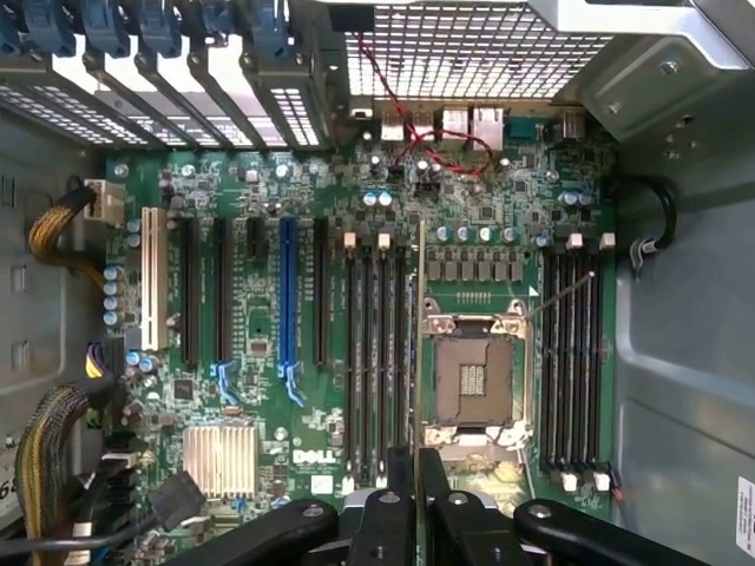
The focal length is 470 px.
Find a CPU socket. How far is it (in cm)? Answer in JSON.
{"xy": [472, 376], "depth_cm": 29.5}
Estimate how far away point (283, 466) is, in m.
0.295
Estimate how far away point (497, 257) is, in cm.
29.4
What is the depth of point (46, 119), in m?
0.233
